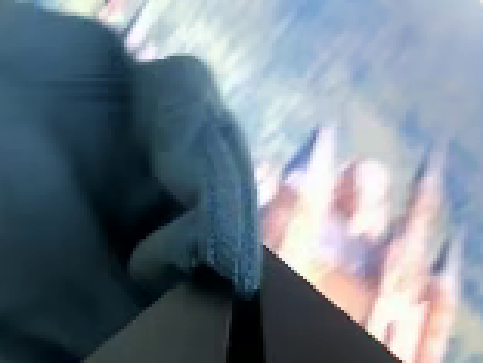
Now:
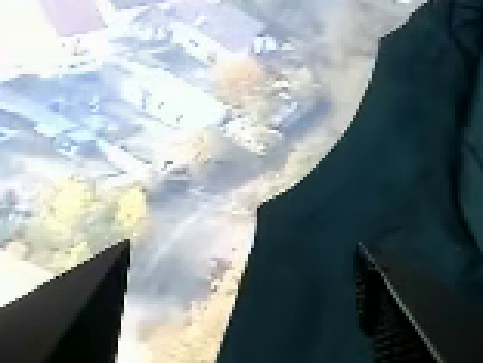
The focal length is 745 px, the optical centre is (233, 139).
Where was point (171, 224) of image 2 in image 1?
out of view
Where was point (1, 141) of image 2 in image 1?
out of view
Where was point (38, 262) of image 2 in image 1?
out of view
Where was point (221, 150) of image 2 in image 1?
out of view
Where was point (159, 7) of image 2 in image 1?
out of view
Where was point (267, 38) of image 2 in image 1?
out of view
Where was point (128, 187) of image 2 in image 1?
out of view
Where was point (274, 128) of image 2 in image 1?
out of view
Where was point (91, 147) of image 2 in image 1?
out of view
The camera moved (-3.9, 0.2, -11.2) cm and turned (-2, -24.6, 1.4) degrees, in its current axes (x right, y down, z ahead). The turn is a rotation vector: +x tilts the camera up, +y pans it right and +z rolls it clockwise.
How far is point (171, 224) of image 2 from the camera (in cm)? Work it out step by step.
In image 1: out of view, so can't triangulate
Estimated depth ≈ 40.5 cm
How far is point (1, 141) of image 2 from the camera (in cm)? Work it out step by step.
In image 1: out of view, so can't triangulate
Estimated depth ≈ 39.4 cm
